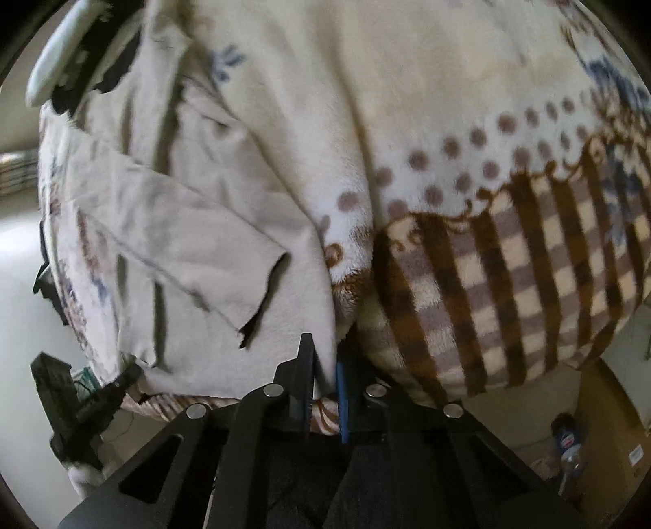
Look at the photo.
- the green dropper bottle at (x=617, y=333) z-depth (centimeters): not visible
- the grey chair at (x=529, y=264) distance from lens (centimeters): not in the image
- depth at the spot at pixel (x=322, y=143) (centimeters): 9.6
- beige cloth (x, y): (x=211, y=244)
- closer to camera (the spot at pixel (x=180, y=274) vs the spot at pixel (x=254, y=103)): spot at pixel (x=254, y=103)
